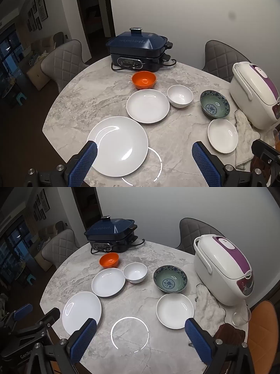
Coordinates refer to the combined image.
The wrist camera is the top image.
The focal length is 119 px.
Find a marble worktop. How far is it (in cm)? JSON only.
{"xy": [80, 101], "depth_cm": 52.5}
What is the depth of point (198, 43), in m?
0.840
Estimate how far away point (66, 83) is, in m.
0.984
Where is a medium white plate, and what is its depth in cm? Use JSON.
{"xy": [148, 105], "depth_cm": 49.1}
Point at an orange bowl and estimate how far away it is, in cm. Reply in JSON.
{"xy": [144, 80], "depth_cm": 56.5}
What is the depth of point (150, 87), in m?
0.520
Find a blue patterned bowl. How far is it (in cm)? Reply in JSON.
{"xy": [215, 103], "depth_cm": 46.5}
